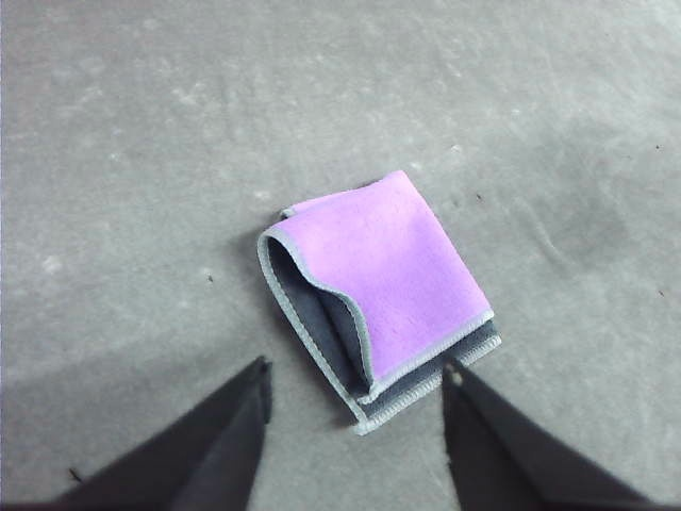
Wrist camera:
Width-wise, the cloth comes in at 115 millimetres.
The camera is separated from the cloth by 278 millimetres.
